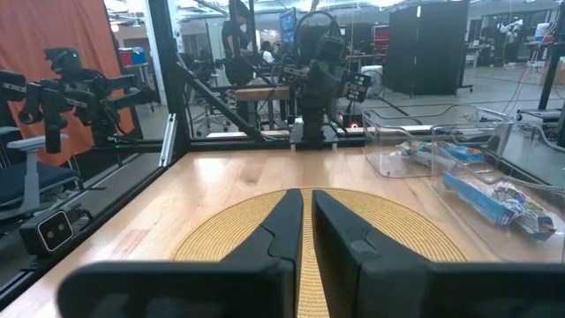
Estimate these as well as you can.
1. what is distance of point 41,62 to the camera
83.8 inches.
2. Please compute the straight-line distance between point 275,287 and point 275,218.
1.7 inches.
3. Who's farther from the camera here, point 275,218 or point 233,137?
Point 233,137.
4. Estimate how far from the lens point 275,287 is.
1.4 inches.
